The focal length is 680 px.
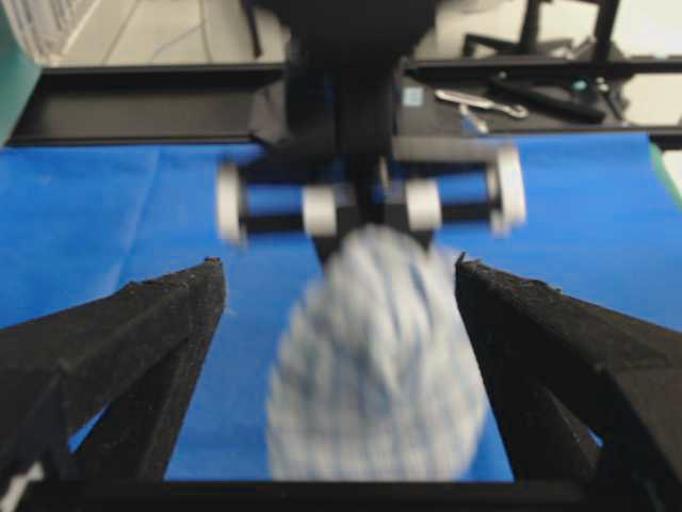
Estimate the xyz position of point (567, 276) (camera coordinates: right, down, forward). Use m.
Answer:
(0.200, 0.021, 0.567)

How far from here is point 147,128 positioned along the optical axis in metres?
0.791

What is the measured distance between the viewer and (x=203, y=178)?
691mm

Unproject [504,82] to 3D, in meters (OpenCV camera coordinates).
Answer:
(0.221, -0.212, 0.851)

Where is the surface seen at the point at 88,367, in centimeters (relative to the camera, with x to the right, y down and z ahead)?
(-3.5, 1.7, 9.8)

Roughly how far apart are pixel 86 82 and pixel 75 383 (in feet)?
2.840

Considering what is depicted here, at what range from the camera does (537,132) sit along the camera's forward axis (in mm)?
747

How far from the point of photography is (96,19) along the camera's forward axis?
268.5 centimetres

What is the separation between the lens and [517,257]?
0.588 m

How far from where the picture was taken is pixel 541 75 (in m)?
0.869

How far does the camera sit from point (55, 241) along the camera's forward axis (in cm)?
62.2

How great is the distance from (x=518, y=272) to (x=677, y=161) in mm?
271

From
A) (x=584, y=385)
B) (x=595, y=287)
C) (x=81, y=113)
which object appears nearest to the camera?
(x=584, y=385)

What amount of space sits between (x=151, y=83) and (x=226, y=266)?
0.394 meters

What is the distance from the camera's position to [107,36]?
8.399 ft

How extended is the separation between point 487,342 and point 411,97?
676 millimetres

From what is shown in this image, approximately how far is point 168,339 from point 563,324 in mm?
71

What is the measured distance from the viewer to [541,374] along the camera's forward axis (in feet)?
0.362

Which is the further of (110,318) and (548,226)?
(548,226)

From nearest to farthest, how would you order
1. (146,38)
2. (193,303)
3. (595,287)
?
1. (193,303)
2. (595,287)
3. (146,38)

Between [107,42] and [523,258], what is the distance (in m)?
2.317

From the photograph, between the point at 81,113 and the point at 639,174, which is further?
the point at 81,113
